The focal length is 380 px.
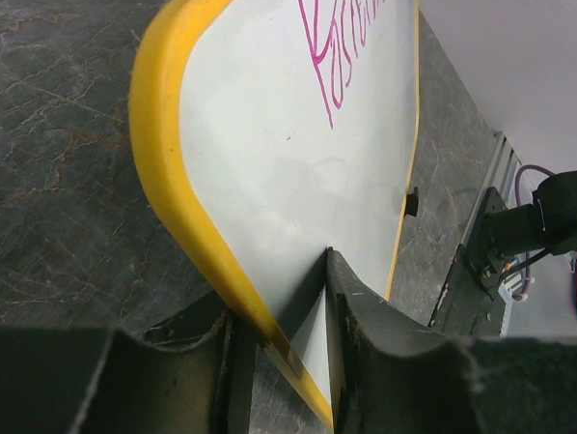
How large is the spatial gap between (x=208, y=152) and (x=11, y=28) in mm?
226

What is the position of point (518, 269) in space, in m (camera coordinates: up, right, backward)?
(-0.073, 0.322, -0.520)

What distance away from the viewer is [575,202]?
0.419 meters

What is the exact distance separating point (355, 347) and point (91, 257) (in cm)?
18.2

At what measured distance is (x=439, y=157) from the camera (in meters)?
0.518

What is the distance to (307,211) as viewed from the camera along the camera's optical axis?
12.2 cm

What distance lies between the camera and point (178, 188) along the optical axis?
0.062 metres

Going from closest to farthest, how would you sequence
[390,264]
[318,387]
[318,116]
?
[318,116]
[318,387]
[390,264]

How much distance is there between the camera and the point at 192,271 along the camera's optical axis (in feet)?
0.789

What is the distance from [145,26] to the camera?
0.899 ft

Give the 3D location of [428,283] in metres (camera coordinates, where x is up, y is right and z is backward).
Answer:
(-0.072, 0.152, -0.406)

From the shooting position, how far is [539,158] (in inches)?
28.36

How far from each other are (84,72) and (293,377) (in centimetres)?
22.1

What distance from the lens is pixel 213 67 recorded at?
0.068 meters

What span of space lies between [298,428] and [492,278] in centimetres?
35.3

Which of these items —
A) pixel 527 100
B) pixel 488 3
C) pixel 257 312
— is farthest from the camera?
pixel 527 100

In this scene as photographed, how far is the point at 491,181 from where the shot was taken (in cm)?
61.6

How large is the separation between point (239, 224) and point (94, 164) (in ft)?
0.576

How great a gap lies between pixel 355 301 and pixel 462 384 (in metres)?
0.068

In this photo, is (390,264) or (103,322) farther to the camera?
(390,264)

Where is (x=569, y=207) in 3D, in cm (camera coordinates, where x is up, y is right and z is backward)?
(1.1, 32.1, -42.1)

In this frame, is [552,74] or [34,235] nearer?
[34,235]

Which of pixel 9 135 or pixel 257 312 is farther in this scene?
pixel 9 135
